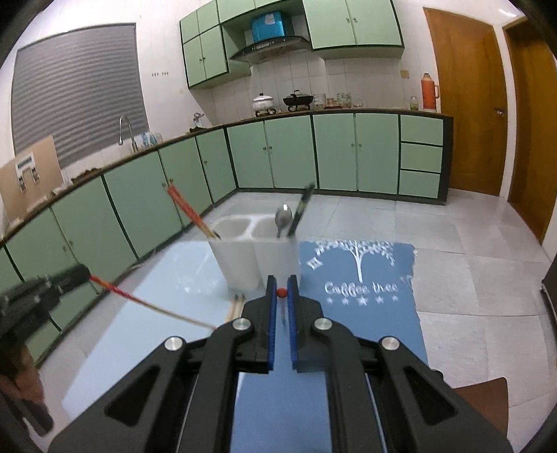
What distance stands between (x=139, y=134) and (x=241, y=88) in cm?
134.4

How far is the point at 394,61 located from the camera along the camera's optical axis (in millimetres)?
1427

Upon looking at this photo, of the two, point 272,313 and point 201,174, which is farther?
point 201,174

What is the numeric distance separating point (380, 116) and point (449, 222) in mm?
978

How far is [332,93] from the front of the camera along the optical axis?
1.900m

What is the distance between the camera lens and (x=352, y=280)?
1.229ft

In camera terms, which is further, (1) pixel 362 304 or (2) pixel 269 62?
(2) pixel 269 62

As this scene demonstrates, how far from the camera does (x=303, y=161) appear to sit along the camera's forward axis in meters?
1.913

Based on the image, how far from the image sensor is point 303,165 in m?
1.931

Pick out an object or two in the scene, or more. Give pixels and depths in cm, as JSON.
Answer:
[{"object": "dark utensil", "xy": [301, 210], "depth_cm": 26.5}, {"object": "mat", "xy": [369, 316], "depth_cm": 30.1}]

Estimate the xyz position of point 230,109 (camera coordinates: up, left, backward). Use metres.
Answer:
(1.511, 0.619, -2.485)

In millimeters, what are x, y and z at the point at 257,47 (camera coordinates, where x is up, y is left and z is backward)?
(1681, 207, -1526)

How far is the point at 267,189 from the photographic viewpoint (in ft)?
7.382

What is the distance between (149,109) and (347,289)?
7.886 ft

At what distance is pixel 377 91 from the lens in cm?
168.3

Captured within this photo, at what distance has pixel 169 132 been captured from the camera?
79.33 inches

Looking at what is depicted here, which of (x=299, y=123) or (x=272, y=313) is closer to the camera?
(x=272, y=313)

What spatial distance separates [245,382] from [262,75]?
269.7 cm
